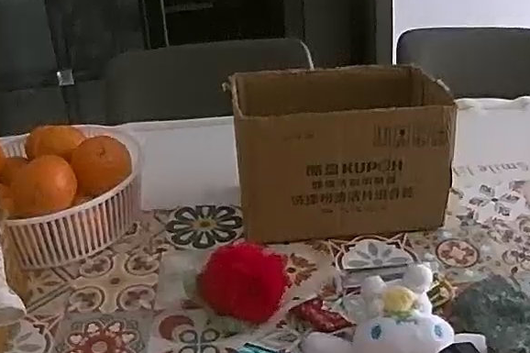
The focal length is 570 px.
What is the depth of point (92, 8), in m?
1.79
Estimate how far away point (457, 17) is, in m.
1.65
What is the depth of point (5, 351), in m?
0.51
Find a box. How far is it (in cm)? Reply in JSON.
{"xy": [342, 153], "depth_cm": 55.7}
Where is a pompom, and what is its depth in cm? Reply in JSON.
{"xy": [240, 281], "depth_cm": 48.4}
